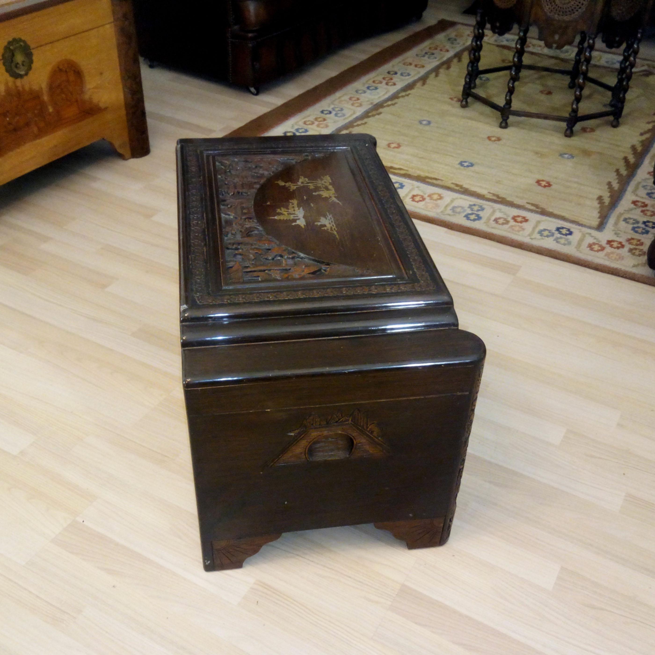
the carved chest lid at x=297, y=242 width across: 50 centimeters.
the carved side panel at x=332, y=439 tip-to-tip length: 19 centimeters.
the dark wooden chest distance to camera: 171 centimeters.
